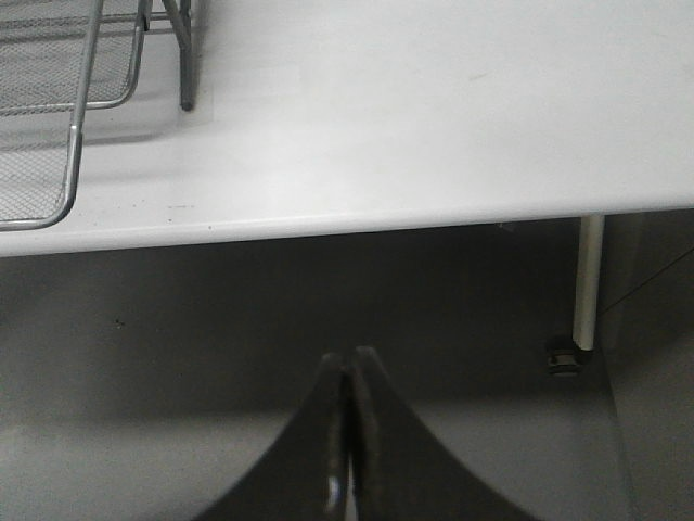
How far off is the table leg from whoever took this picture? I'd estimate 88 cm.
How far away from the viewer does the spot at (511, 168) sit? Roughly 42 cm from the viewpoint.
